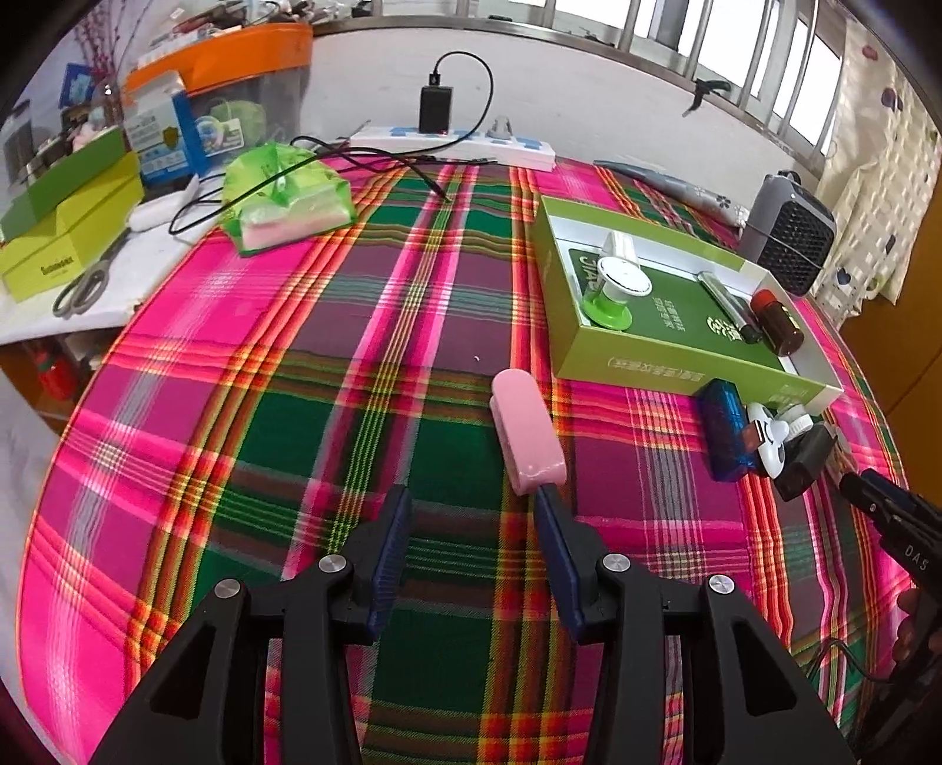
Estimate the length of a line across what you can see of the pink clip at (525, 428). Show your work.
True size ~ 2.1 cm
Endpoints: (498, 436), (552, 422)
Size in the image = sqrt((552 - 498)**2 + (436 - 422)**2) = 56 px
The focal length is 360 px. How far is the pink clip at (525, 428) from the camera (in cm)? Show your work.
Depth = focal length * true size / size in the image = 360 * 2.1 / 56 = 13.5 cm
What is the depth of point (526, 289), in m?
0.214
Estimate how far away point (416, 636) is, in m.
0.102
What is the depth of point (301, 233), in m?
0.219
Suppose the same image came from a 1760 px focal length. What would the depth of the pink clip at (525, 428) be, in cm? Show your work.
Depth = focal length * true size / size in the image = 1760 * 2.1 / 56 = 66.0 cm
